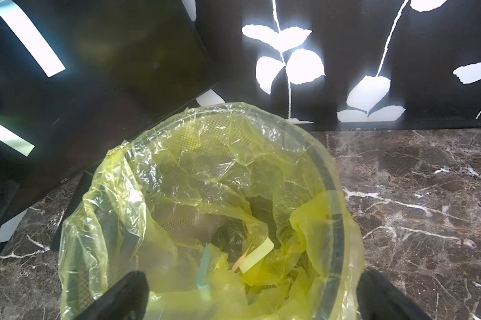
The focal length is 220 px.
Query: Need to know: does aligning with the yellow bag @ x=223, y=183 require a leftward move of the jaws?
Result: yes
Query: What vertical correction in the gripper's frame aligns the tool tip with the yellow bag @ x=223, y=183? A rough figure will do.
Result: down: 4 inches
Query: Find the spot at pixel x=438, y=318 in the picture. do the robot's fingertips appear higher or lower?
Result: higher
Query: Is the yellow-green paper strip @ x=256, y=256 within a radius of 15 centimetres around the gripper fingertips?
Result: no
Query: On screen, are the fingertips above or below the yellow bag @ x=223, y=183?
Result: below
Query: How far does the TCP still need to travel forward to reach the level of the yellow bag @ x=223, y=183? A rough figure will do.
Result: approximately 9 inches
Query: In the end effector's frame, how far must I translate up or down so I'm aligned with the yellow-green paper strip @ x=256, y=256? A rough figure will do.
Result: down: 8 inches
